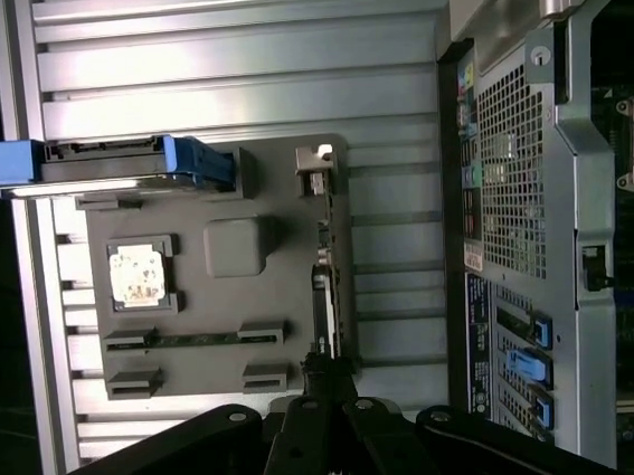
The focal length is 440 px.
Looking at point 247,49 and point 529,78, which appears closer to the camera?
point 529,78

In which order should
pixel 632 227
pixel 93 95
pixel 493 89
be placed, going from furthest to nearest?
pixel 93 95 > pixel 632 227 > pixel 493 89

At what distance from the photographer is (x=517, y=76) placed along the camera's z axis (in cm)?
24.1

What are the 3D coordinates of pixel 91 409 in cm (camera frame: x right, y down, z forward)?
(-20.0, 15.2, 37.8)

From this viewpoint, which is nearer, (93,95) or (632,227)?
(632,227)

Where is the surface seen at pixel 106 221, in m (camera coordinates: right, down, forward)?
(-0.174, -0.013, 0.357)

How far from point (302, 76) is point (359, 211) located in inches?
4.64

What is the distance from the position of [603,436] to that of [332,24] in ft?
1.053

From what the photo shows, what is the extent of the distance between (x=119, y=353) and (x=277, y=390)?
128 millimetres

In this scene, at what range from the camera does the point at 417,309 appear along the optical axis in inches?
14.37

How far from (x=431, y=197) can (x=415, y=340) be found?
0.389 ft

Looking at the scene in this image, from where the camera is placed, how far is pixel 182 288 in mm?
361

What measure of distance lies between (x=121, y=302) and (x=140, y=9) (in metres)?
0.239

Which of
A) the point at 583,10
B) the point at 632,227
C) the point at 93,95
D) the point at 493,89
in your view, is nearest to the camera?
the point at 583,10

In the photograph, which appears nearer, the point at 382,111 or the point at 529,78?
the point at 529,78

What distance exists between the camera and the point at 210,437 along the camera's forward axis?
0.299 ft

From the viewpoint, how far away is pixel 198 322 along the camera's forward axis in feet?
1.189

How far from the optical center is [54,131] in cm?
36.1

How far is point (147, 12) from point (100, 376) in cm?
31.0

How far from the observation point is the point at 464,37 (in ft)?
0.959

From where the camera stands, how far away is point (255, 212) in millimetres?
356

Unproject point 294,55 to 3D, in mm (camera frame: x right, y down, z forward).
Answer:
(-18, -146, 352)

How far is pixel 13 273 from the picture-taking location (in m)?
1.210
